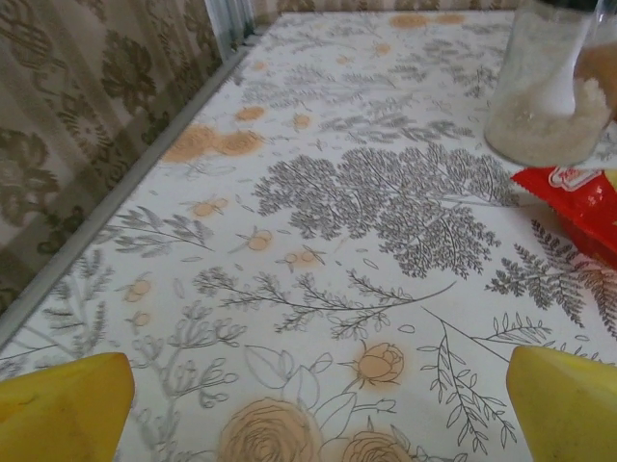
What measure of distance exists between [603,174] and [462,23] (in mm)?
270

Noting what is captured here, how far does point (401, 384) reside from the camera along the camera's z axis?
153mm

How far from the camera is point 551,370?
0.254 feet

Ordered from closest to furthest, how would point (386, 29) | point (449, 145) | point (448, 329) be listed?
point (448, 329) → point (449, 145) → point (386, 29)

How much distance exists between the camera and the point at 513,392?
0.092 meters

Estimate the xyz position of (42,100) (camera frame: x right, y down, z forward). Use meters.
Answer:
(-0.194, -0.095, 0.268)

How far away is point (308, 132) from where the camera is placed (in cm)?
27.7

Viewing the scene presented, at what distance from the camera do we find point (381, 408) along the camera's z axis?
148 millimetres

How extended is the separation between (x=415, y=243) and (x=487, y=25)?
11.34 inches

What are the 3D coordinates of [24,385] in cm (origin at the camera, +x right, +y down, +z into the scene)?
(-5.8, 3.1, 7.4)

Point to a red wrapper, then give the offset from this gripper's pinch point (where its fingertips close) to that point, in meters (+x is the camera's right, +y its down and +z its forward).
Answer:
(578,202), offset (0.123, -0.048, 0.079)

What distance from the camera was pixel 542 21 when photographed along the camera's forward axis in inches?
7.01

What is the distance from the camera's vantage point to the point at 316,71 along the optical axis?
0.337m

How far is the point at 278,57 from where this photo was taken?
0.365m

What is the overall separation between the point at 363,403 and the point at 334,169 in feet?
0.477

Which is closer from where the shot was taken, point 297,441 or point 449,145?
point 297,441

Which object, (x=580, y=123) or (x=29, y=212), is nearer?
(x=580, y=123)
